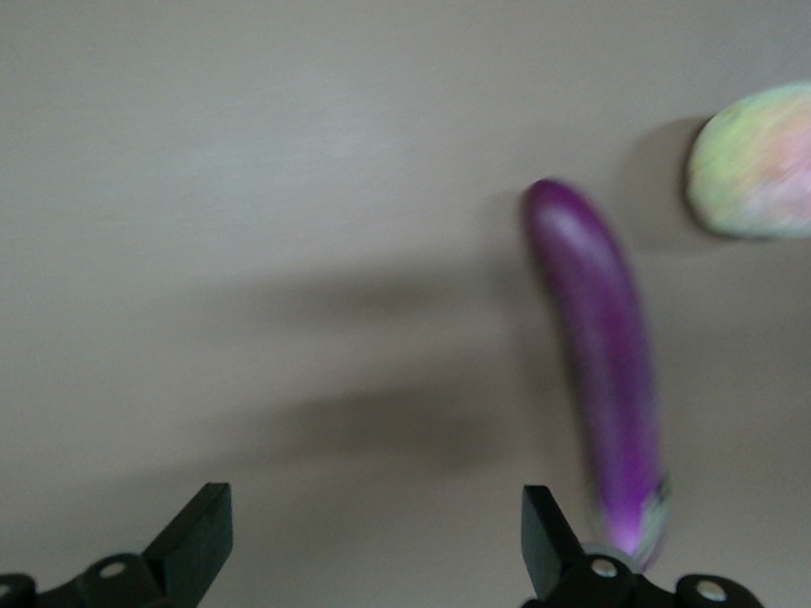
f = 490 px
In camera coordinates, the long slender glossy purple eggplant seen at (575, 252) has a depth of 24.3 cm.
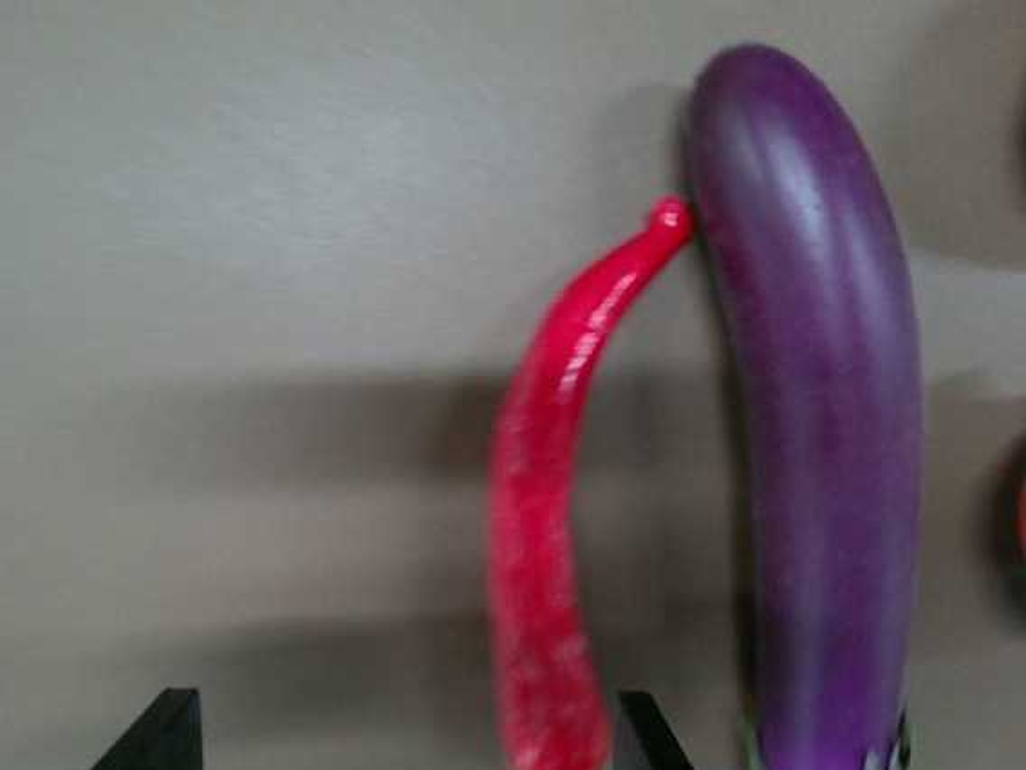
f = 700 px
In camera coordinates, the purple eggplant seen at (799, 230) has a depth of 15.6 cm.
